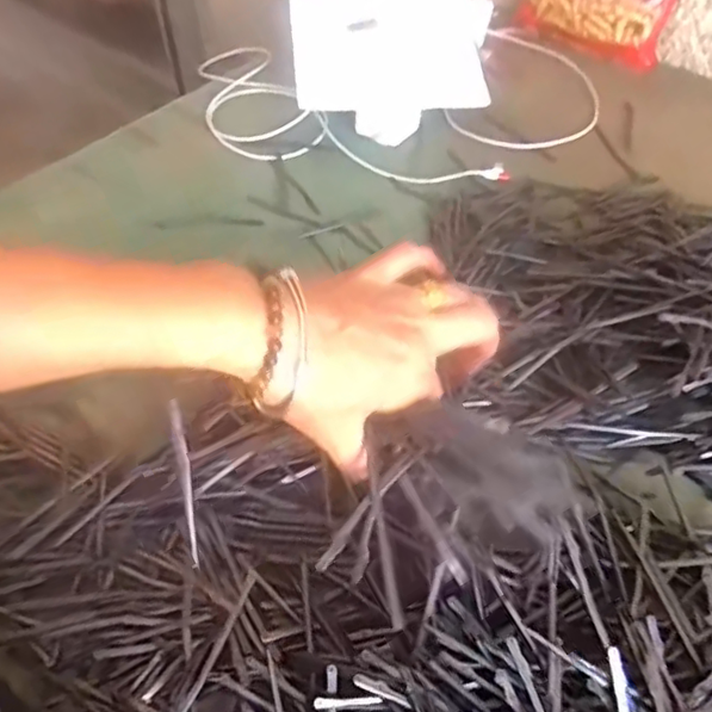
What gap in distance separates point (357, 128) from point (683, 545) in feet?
1.623

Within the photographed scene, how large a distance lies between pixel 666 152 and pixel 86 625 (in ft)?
2.239

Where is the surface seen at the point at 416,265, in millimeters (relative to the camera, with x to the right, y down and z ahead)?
(31, -46, 346)

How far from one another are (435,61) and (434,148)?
9.8 cm

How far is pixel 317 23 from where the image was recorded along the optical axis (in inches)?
28.16

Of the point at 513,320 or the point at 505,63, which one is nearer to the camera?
the point at 513,320

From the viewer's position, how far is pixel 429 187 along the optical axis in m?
0.654

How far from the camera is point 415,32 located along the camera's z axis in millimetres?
724

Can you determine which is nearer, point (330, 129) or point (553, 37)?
point (330, 129)

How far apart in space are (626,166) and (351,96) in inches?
11.59

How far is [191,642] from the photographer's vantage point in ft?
1.182

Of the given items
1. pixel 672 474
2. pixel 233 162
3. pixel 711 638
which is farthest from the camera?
pixel 233 162

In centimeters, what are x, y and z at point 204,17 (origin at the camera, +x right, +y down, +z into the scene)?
(-30.6, -68.5, 136.2)

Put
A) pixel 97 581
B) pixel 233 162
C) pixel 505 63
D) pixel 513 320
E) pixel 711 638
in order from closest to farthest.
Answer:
pixel 711 638
pixel 97 581
pixel 513 320
pixel 233 162
pixel 505 63

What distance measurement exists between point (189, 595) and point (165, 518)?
0.067 meters

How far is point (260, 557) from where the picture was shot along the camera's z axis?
402mm

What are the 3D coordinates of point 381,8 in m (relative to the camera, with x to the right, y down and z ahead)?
(0.027, -0.377, 0.733)

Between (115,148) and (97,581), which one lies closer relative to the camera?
(97,581)

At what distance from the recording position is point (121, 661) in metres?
0.366

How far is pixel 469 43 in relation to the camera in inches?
28.50

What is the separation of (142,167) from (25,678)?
49.1 centimetres

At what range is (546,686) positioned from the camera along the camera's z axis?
32.0cm

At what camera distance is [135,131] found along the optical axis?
705 millimetres
